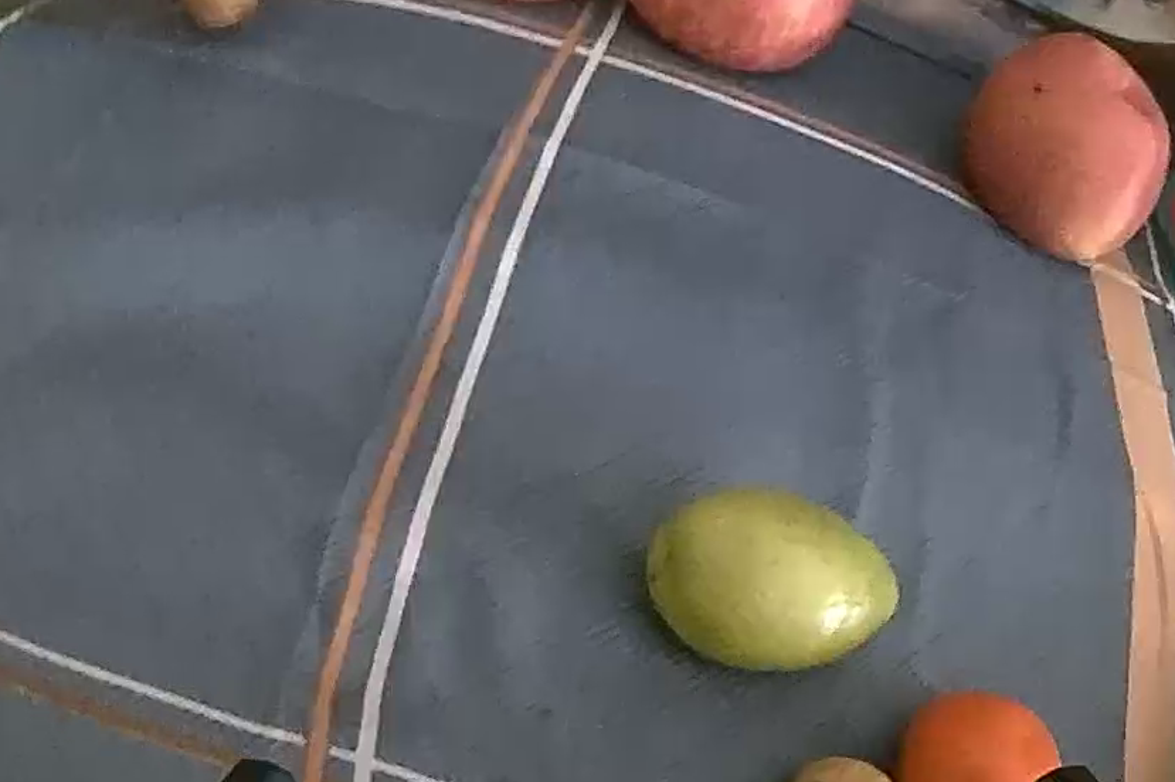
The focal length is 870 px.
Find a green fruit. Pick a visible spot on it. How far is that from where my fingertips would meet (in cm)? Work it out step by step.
Where the fingertips would meet: pixel (653, 736), depth ≈ 13.1 cm
Green fruit: pixel (764, 580), depth ≈ 16.8 cm
Ahead = object depth − fingertip depth = 16.8 − 13.1 = 3.7 cm
Right of the fingertips ≈ 2.2 cm
Down from the fingertips ≈ -2.1 cm
Total distance = √(ahead² + right² + down²) = √(3.7² + 2.2² + (-2.1)²) = 4.8 cm
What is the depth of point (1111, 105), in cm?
23.7
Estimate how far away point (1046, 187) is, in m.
0.255
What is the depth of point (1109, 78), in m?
0.238
